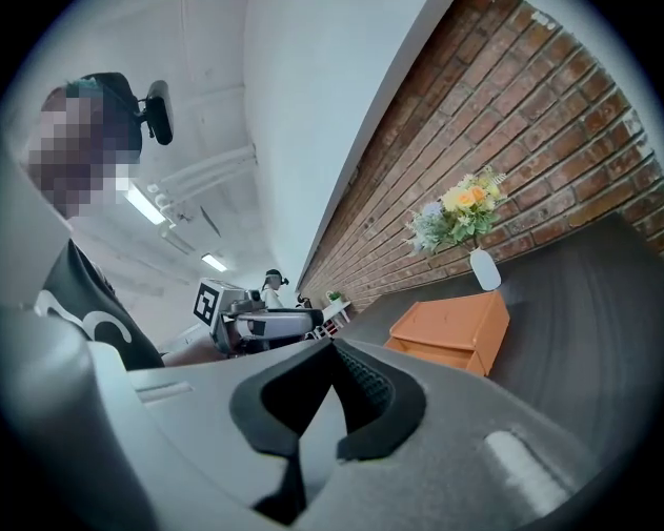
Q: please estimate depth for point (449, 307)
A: Looking through the camera, point (449, 307) is about 30.9 centimeters away.
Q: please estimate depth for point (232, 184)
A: Looking through the camera, point (232, 184) is about 206.7 centimeters away.
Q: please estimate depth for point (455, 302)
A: Looking through the camera, point (455, 302) is about 30.9 centimeters away.
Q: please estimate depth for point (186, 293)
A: Looking through the camera, point (186, 293) is about 355.3 centimeters away.
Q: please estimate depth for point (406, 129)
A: Looking through the camera, point (406, 129) is about 43.8 centimeters away.
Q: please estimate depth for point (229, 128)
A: Looking through the camera, point (229, 128) is about 132.5 centimeters away.
